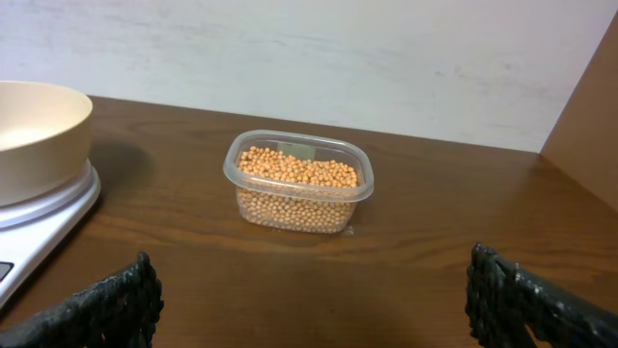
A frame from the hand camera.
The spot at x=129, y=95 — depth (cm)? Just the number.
57.7
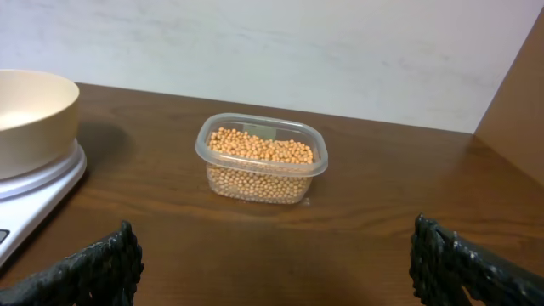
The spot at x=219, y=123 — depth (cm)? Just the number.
37.4
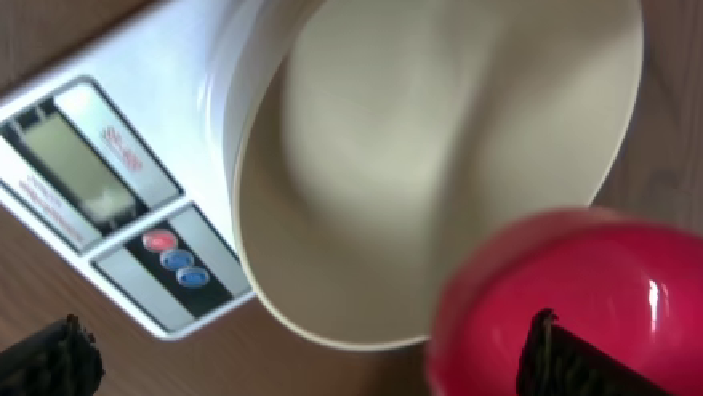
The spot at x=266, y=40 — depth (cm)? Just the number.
15.0
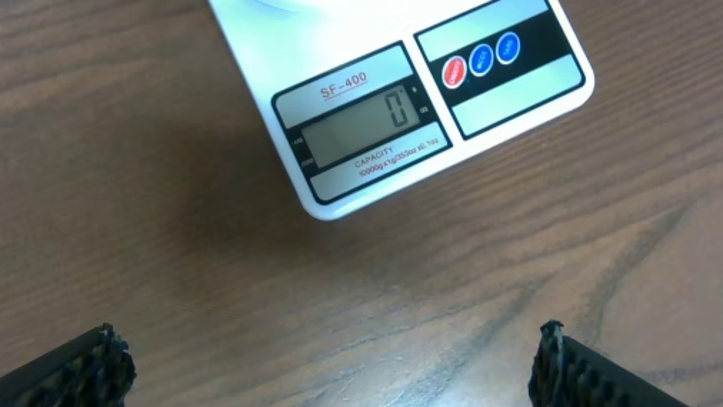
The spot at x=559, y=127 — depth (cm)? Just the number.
23.4
